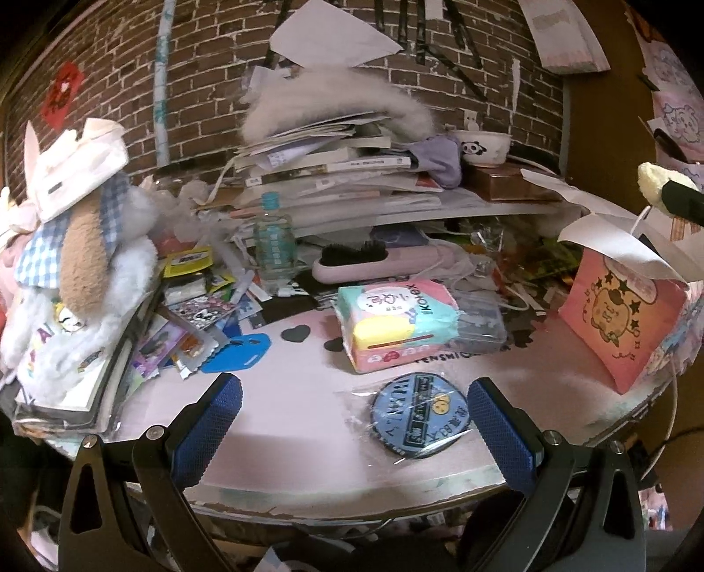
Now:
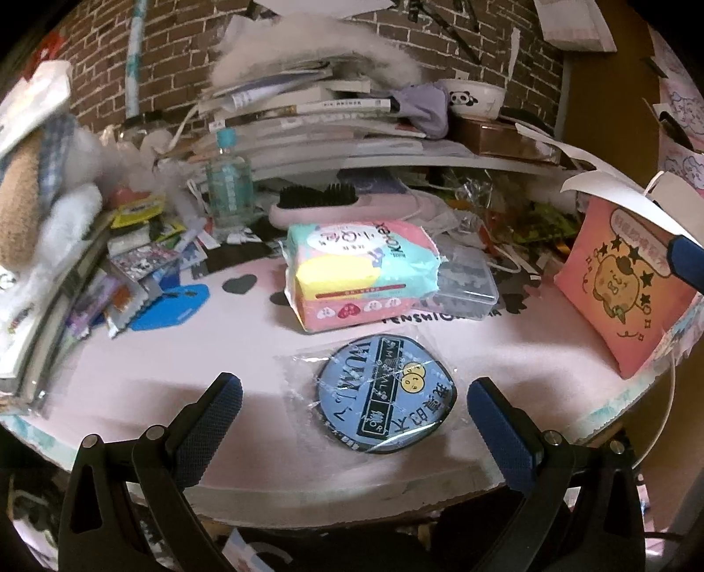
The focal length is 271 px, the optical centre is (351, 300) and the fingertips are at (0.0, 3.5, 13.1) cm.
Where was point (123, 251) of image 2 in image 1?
[180, 300]
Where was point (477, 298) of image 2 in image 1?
[490, 339]
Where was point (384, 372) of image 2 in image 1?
[420, 400]
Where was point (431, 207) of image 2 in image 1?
[450, 256]
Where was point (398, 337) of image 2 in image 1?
[429, 374]
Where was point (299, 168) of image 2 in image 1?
[335, 227]
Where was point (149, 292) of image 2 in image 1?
[218, 340]
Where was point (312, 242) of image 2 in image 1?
[361, 304]
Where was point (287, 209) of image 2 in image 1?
[329, 266]
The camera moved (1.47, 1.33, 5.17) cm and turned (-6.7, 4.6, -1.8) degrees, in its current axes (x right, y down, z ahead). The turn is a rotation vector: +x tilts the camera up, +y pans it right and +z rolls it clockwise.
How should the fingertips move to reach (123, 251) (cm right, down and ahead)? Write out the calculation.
In image 1: (180, 300)
Lens distortion: too large to triangulate
Depth ~ 20.4 cm
Right of the camera ~ -23.8 cm
Down from the camera ~ -5.1 cm
From the fingertips = (right, down, depth) - fingertips = (-23.8, -5.1, 20.4) - (0.0, 3.5, 13.1) = (-23.8, -8.6, 7.3) cm
Would closing now pinch that exact spot? no
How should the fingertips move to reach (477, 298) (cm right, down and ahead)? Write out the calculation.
In image 1: (490, 339)
Lens distortion: too large to triangulate
Depth ~ 18.4 cm
Right of the camera ~ 9.2 cm
Down from the camera ~ -0.1 cm
From the fingertips = (right, down, depth) - fingertips = (9.2, -0.1, 18.4) - (0.0, 3.5, 13.1) = (9.2, -3.6, 5.3) cm
Would closing now pinch that exact spot? no
